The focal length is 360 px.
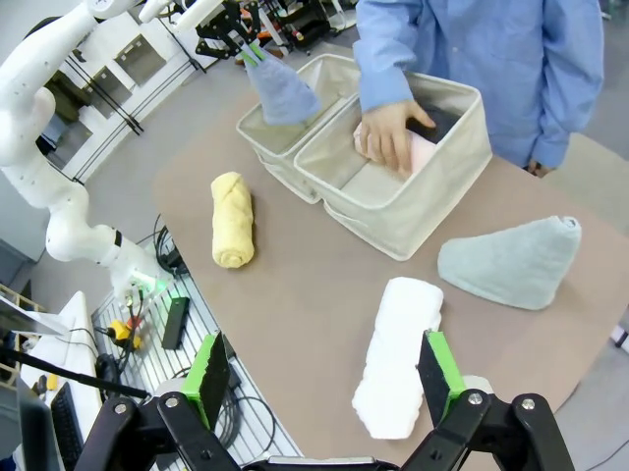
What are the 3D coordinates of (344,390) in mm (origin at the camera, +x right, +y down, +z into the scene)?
(45, 224, 514)

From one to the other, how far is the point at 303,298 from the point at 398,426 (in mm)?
292

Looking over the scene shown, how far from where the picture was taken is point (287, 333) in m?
0.604

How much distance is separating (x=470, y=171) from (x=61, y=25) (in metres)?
0.789

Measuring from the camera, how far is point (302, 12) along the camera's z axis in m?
2.732

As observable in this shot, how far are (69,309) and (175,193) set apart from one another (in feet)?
2.068

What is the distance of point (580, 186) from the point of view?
4.419 feet

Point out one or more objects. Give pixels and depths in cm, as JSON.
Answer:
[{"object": "grey-green cone", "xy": [513, 263], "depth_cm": 37.8}, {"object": "lavender-blue cone towel", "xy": [280, 90], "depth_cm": 57.8}, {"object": "white roll", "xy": [398, 356], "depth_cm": 43.4}, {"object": "yellow roll", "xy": [233, 221], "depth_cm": 69.9}]

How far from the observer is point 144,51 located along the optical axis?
3606 mm

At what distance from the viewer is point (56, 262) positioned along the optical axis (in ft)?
10.781

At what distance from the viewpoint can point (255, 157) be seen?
35.14 inches

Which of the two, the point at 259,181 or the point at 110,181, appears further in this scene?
the point at 110,181

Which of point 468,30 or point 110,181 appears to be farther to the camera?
point 110,181

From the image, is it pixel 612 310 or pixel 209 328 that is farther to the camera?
pixel 209 328

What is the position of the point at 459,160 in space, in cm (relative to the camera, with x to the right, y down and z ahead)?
(23.0, -13.3, 52.7)

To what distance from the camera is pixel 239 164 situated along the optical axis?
908mm

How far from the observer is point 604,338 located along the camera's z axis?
372 millimetres

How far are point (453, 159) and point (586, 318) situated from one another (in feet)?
1.042
